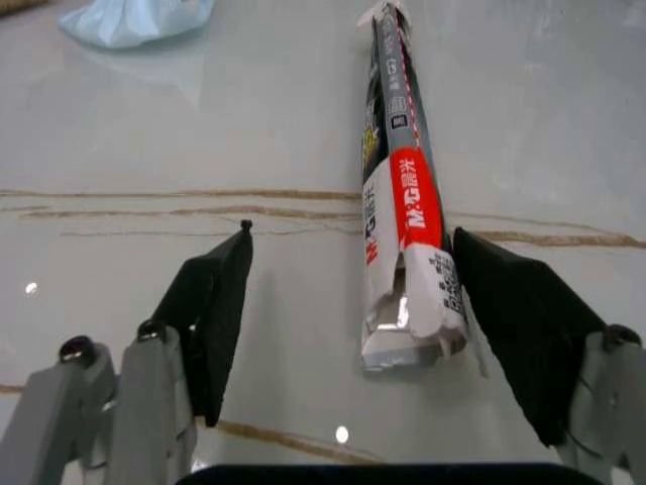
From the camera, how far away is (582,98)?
0.667 feet

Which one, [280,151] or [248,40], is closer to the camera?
[280,151]

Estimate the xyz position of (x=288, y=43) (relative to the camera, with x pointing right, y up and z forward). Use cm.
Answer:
(-2.5, 11.3, 24.9)

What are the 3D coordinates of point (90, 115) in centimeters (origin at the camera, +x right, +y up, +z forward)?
(-14.2, 5.8, 19.9)

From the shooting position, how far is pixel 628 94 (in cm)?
20.5

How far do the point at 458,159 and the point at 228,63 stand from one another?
0.164 m

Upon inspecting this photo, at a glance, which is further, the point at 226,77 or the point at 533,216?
the point at 226,77

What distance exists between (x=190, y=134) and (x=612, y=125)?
0.242 m

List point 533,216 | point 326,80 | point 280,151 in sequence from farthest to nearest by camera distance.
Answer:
point 326,80, point 280,151, point 533,216

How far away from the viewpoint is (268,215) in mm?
151

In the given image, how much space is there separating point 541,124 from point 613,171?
0.039 meters

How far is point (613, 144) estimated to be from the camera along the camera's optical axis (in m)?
0.177

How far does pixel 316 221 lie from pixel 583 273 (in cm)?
11.2

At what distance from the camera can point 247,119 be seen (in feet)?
0.638

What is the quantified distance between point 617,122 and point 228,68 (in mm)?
243

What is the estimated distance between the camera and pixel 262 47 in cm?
24.7

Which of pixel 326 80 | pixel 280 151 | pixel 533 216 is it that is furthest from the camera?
pixel 326 80

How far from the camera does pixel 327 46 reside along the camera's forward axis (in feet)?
0.803

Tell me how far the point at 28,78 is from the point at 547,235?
1.065 ft

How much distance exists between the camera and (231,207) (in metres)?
0.155

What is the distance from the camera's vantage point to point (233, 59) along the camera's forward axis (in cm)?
23.6

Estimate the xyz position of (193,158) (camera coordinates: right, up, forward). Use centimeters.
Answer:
(-6.8, 3.4, 17.5)

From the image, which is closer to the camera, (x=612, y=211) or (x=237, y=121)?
(x=612, y=211)
